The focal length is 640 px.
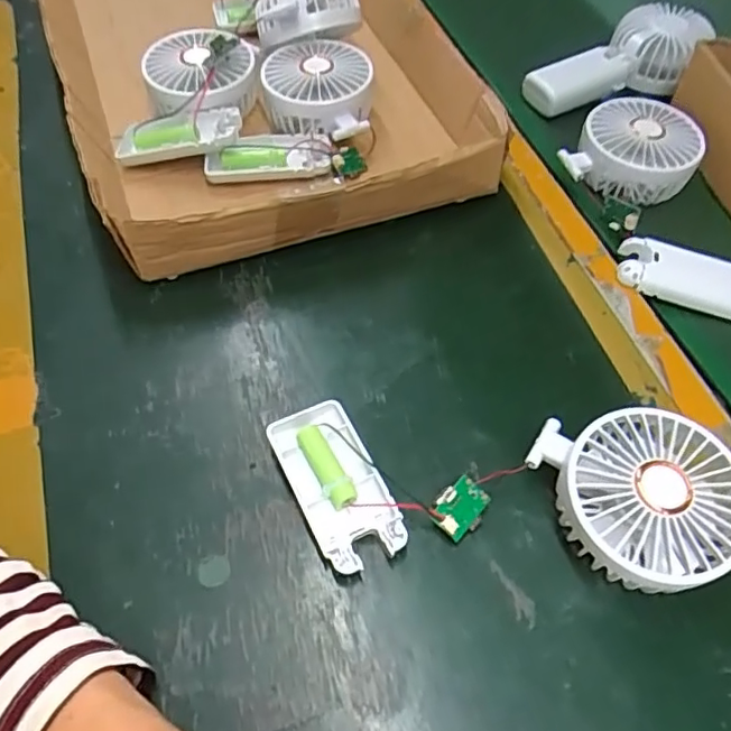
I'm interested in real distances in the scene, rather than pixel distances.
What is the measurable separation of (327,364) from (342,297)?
6.0 centimetres

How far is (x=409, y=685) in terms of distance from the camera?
0.972 ft

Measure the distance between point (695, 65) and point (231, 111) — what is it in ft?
1.25

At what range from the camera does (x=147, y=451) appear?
0.36 metres

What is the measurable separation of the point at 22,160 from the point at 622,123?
0.47 metres

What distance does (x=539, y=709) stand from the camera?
0.963 ft

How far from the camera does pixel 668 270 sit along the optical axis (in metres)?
0.43

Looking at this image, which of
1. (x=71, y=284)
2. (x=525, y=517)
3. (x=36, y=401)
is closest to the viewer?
(x=525, y=517)

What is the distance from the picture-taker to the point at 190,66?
50.1 cm

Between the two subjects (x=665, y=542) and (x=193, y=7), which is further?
(x=193, y=7)

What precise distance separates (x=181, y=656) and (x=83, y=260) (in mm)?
277

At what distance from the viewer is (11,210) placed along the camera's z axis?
465mm

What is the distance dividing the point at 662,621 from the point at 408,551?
5.08 inches

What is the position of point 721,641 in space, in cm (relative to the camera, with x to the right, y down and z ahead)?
(17.3, 13.4, 31.0)

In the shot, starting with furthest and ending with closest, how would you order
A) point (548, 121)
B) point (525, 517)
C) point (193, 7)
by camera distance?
1. point (193, 7)
2. point (548, 121)
3. point (525, 517)

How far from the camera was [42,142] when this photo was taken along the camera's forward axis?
509mm

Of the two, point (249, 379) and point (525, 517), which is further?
point (249, 379)

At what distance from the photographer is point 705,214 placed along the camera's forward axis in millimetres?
496

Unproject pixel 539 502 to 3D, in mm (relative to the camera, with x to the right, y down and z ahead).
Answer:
(94, 74, 345)

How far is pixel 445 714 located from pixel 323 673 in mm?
59

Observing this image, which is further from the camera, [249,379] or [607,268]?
[607,268]

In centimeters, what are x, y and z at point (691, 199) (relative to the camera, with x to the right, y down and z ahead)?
(25.5, -13.0, 50.0)

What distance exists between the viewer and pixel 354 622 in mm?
311
